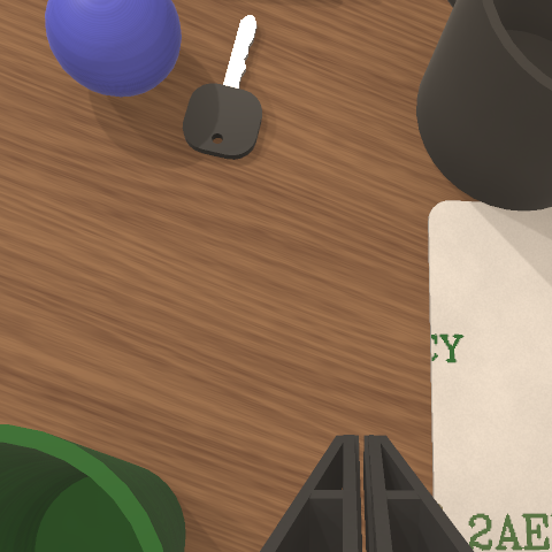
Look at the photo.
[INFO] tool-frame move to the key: 0.05 m left, then 0.05 m up, then 0.14 m forward
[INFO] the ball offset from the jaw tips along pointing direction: 0.11 m
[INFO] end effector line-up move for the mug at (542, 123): 0.05 m right, then 0.05 m up
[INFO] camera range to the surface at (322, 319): 0.23 m
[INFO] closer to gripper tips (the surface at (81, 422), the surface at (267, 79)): the surface at (81, 422)
